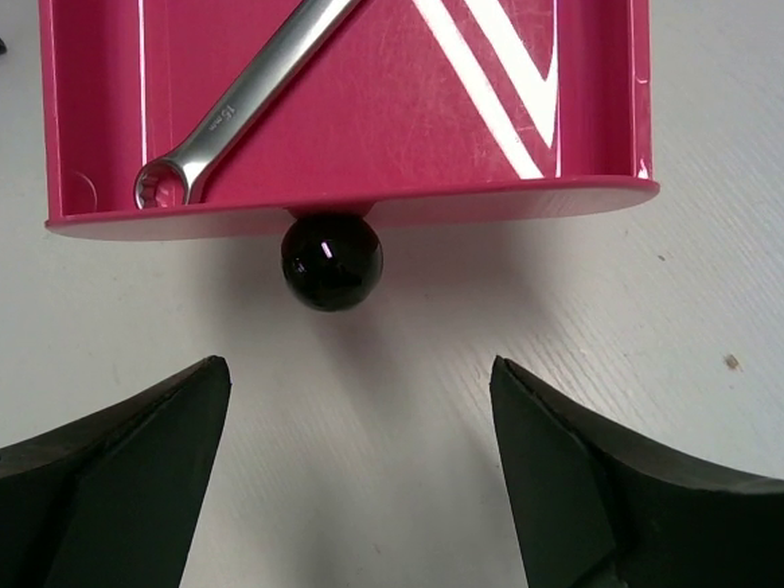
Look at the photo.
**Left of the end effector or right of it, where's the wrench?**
left

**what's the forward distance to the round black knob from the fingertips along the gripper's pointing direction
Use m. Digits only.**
0.023

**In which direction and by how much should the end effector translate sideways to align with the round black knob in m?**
left: 0.007

